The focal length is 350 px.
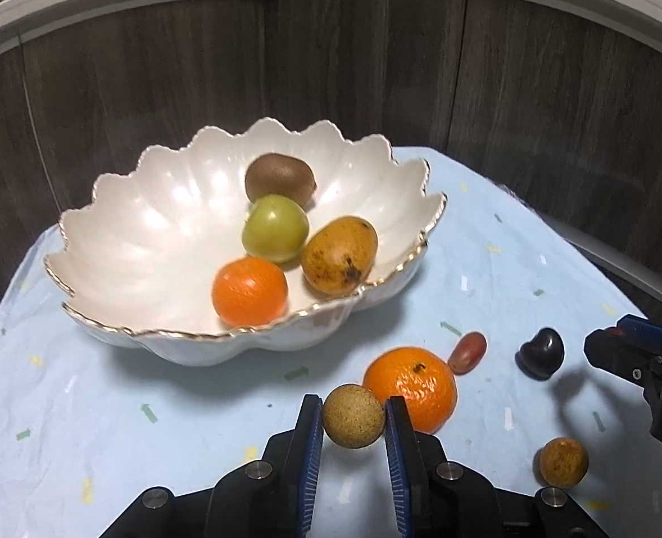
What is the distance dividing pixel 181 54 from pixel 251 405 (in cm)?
55.5

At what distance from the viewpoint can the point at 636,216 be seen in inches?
13.25

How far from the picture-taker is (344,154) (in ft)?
1.047

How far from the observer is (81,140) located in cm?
38.1

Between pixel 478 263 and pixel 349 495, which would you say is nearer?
pixel 349 495

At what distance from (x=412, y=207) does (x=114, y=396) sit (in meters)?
0.236

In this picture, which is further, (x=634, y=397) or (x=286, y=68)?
(x=286, y=68)

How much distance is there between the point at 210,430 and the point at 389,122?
510 mm

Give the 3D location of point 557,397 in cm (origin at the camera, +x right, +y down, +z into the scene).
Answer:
(13.6, 7.3, 16.4)

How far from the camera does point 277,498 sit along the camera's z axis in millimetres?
64

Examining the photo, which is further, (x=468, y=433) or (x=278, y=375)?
(x=278, y=375)

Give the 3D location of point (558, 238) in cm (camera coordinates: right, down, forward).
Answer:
(22.4, -3.8, 28.9)

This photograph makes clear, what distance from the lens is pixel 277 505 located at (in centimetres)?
6.2

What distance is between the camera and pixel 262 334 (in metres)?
0.136

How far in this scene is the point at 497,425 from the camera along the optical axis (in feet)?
0.508

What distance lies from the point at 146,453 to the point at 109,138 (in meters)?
0.472

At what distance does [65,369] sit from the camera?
0.583 feet

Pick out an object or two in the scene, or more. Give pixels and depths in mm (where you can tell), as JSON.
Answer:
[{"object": "spotted yellow fruit", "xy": [339, 256], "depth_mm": 203}, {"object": "kiwi", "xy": [279, 177], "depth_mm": 281}, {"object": "small spotted orange fruit", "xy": [563, 461], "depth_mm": 116}, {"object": "green fruit", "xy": [275, 227], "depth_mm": 226}, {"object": "large orange", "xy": [410, 388]}, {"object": "small tan speckled round fruit", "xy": [354, 415], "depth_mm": 101}]
